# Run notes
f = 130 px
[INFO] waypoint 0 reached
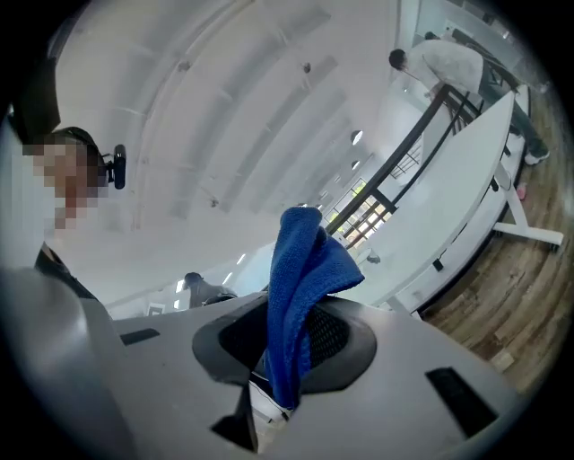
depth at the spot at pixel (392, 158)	77.1 cm
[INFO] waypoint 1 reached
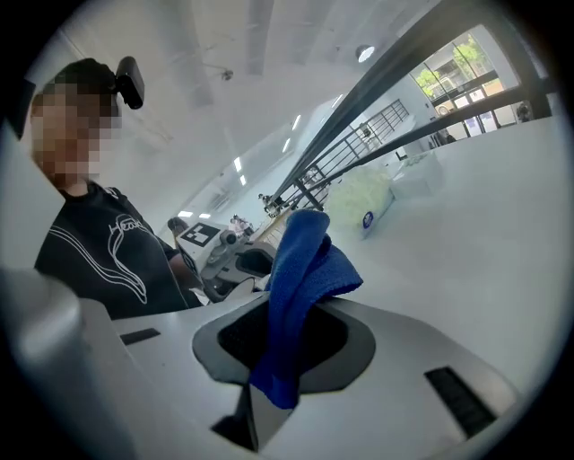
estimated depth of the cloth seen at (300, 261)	9.1 cm
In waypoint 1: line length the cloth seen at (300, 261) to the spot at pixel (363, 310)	4.9 cm
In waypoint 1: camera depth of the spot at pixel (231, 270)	19.5 cm
